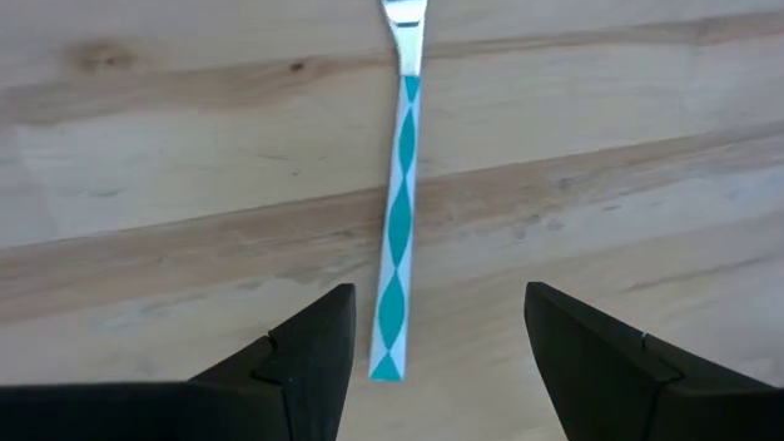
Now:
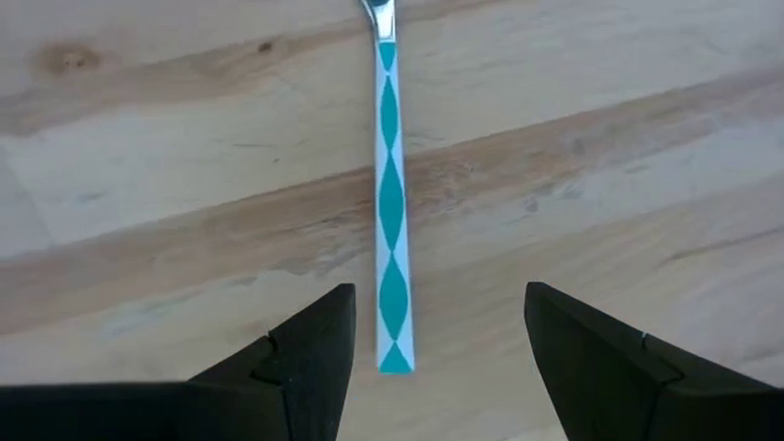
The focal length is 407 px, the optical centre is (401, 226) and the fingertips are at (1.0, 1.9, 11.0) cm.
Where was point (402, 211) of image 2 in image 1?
[409, 229]
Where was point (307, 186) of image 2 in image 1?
[321, 200]
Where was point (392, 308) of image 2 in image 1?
[389, 319]
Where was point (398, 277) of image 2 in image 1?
[398, 289]
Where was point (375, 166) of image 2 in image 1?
[388, 186]
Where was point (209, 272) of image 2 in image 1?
[216, 275]
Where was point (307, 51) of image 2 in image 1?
[337, 75]
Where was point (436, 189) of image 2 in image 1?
[438, 212]
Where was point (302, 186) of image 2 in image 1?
[317, 199]
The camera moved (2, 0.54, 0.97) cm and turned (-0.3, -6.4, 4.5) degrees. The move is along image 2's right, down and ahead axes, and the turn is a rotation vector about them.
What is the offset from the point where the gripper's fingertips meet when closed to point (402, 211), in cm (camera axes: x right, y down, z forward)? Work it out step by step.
In image 1: (409, 229)
Lens distortion: small
With the camera's turn undone = (409, 229) rotated by (0.3, 6.4, -4.5) degrees = (455, 224)
Shift in x = 455 - 402 = 53 px
Pixels from centre = 455 - 401 = 54 px
Depth = (focal length * move right - pixels from centre * move ahead) / shift = (407 * 2 - 54 * 0.97) / 53 = (814 - 52.38) / 53 = 761.62 / 53 = 14.4 cm
Right of the camera = (x - centre x) * depth / focal length = (402 - 401) * 14.4 / 407 = 0.0 cm
Down from the camera = (y - centre y) * depth / focal length = (211 - 226) * 14.4 / 407 = -0.5 cm
Offset = (right, down, depth) - fingertips = (0.0, -0.5, 14.4) - (1.0, 1.9, 11.0) = (-1.0, -2.4, 3.4) cm
Is that point where the fingertips would close? no
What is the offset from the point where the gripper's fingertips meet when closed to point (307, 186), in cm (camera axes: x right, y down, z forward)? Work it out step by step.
In image 1: (321, 200)
Lens distortion: small
With the camera's turn undone = (321, 200) rotated by (0.3, 6.4, -4.5) degrees = (365, 203)
Shift in x = 365 - 307 = 58 px
Pixels from centre = 365 - 401 = -36 px
Depth = (focal length * move right - pixels from centre * move ahead) / shift = (407 * 2 - (-36) * 0.97) / 58 = (814 - (-34.92)) / 58 = 848.92 / 58 = 14.6 cm
Right of the camera = (x - centre x) * depth / focal length = (307 - 401) * 14.6 / 407 = -3.4 cm
Down from the camera = (y - centre y) * depth / focal length = (186 - 226) * 14.6 / 407 = -1.4 cm
Offset = (right, down, depth) - fingertips = (-3.4, -1.4, 14.6) - (1.0, 1.9, 11.0) = (-4.4, -3.3, 3.6) cm
Is that point where the fingertips would close? no
